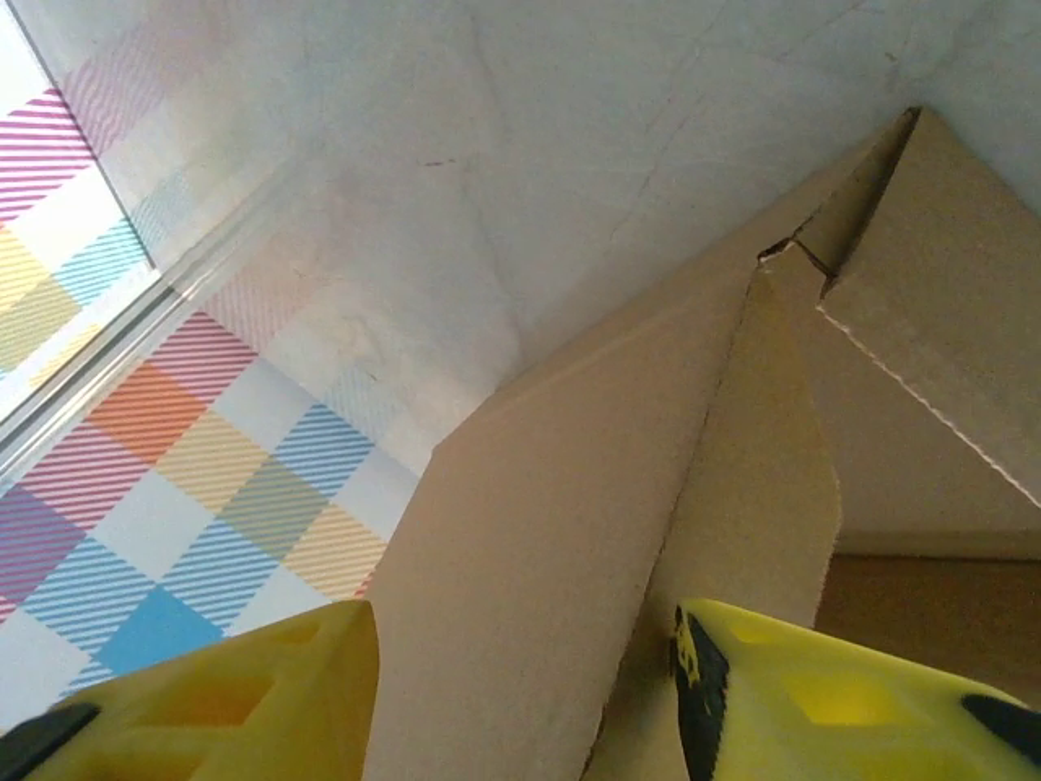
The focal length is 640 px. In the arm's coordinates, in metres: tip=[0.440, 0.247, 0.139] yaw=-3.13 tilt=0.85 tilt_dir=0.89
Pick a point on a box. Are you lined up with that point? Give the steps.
Box: at (905, 329)
Going straight down, the gripper lands at: (797, 222)
Error right in the picture ≈ 0.026 m
Error up in the picture ≈ 0.008 m (measured parallel to the ground, though from here the point appears below the landing spot)
Picture right, in the arm's axes = (cos(yaw), sin(yaw)) = (cos(-3.13), sin(-3.13)) = (-1.000, -0.012)
Picture up, in the arm's axes = (-sin(yaw), cos(yaw)) = (0.012, -1.000)
Move = error right × picture right + error up × picture up = 0.026 × (-1.000, -0.012) + 0.008 × (0.012, -1.000) = (-0.026, -0.008) m
New position = tip + move = (0.440, 0.247) + (-0.026, -0.008) = (0.414, 0.239) m
Length of the move = √((-0.026)² + (-0.008)²) = 0.027 m
Lined up (within 0.02 m)? 0.027 ≥ 0.02, so no
